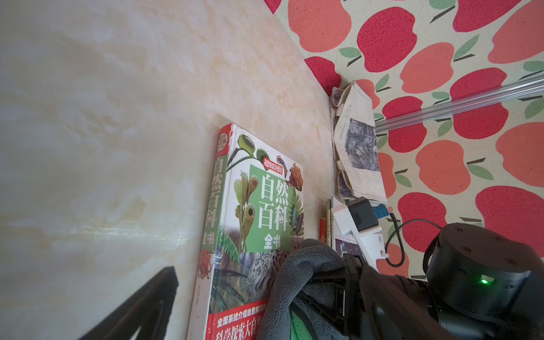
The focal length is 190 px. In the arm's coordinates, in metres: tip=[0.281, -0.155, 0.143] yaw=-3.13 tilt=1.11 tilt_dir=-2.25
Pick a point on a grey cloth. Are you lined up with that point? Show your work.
Grey cloth: pixel (314, 257)
Going straight down, the gripper lands at: (156, 253)
Gap right in the image ≈ 0.160 m
Gap up in the image ≈ -0.014 m
Image right, in the arm's axes = (cos(yaw), sin(yaw)) = (cos(-3.13), sin(-3.13)) = (-1.000, -0.012)
Image up, in the arm's axes = (-sin(yaw), cos(yaw)) = (0.012, -1.000)
Move = gap right × image right + gap up × image up = 0.160 × (-1.000, -0.012) + (-0.014) × (0.012, -1.000) = (-0.160, 0.012) m
Target = tip + move = (0.281, -0.155) + (-0.160, 0.012) = (0.121, -0.143) m
Distance to move = √((-0.160)² + 0.012²) = 0.160 m
Lined up (within 0.02 m)? 0.160 ≥ 0.02, so no
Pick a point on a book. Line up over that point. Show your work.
Book: pixel (254, 228)
Going straight down, the gripper lands at: (156, 253)
Gap right in the image ≈ 0.098 m
Gap up in the image ≈ 0.020 m
Image right, in the arm's axes = (cos(yaw), sin(yaw)) = (cos(-3.13), sin(-3.13)) = (-1.000, -0.012)
Image up, in the arm's axes = (-sin(yaw), cos(yaw)) = (0.012, -1.000)
Move = gap right × image right + gap up × image up = 0.098 × (-1.000, -0.012) + 0.020 × (0.012, -1.000) = (-0.098, -0.021) m
Target = tip + move = (0.281, -0.155) + (-0.098, -0.021) = (0.183, -0.176) m
Distance to move = √((-0.098)² + (-0.021)²) = 0.100 m
Lined up to begin with (within 0.02 m)? 0.100 ≥ 0.02, so no
